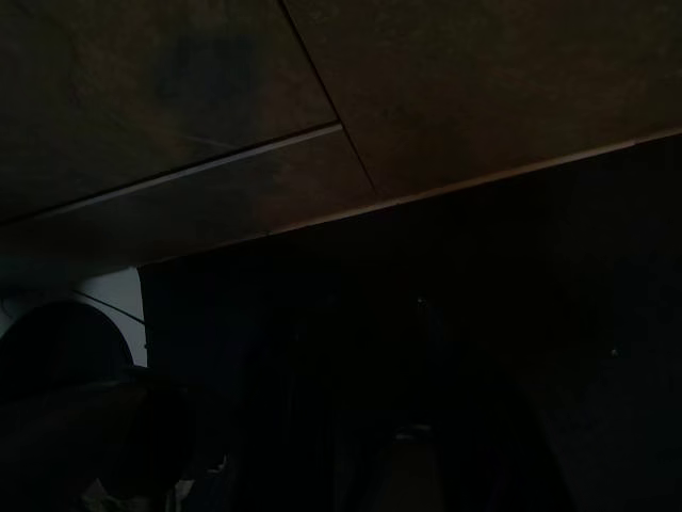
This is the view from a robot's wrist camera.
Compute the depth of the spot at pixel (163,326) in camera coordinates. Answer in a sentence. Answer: Looking through the camera, the spot at pixel (163,326) is about 66.4 cm away.
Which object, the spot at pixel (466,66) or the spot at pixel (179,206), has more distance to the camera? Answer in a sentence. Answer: Seen from the camera, of the spot at pixel (466,66) and the spot at pixel (179,206) the further one is the spot at pixel (179,206).
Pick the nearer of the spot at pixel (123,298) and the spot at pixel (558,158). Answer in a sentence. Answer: Of the spot at pixel (123,298) and the spot at pixel (558,158), the one in front from the camera's view is the spot at pixel (558,158).
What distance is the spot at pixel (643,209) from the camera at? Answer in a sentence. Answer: The spot at pixel (643,209) is at a depth of 53.1 cm.
